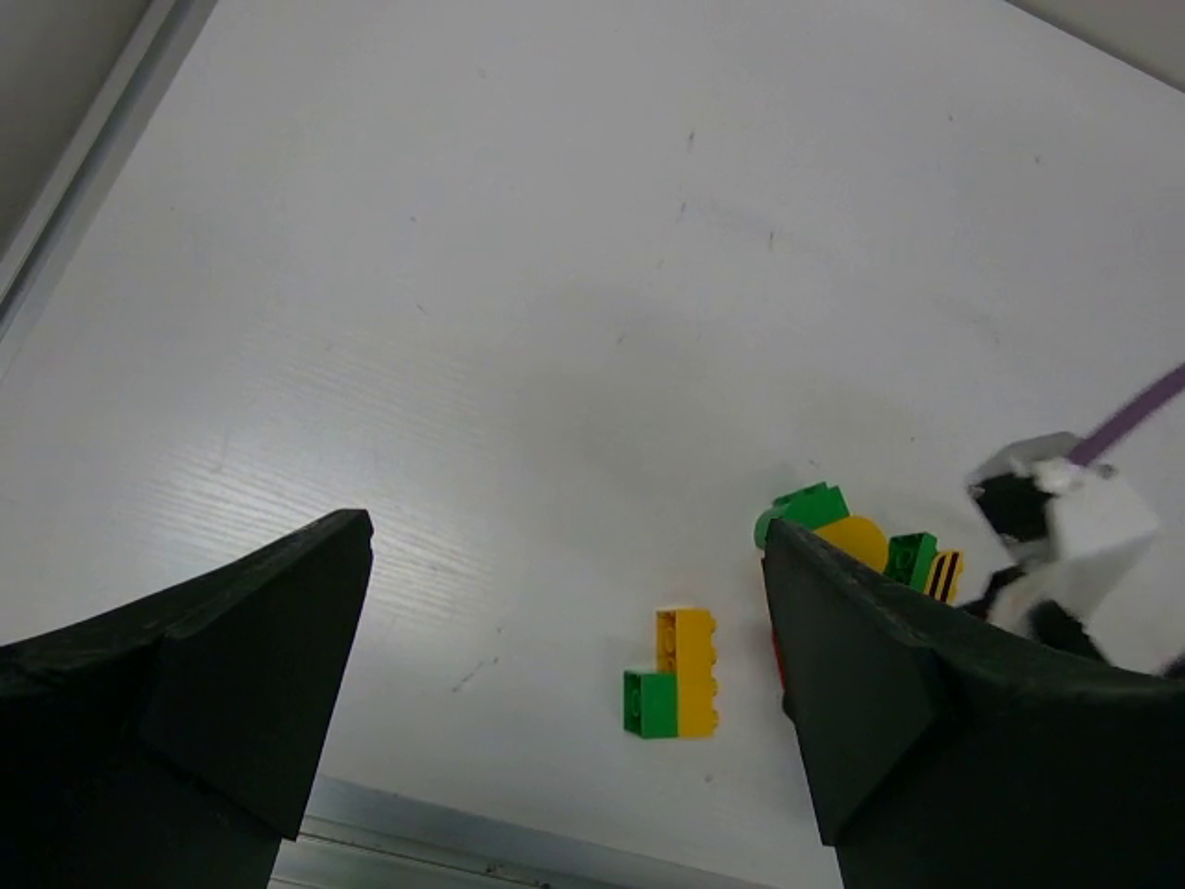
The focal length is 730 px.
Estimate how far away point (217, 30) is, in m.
0.42
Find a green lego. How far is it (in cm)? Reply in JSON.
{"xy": [652, 693], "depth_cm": 36.3}
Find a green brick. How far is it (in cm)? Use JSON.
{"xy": [911, 550], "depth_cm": 42.9}
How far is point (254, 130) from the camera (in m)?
0.41
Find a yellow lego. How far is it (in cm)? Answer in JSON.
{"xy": [854, 536], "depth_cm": 41.2}
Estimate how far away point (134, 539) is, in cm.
34.9
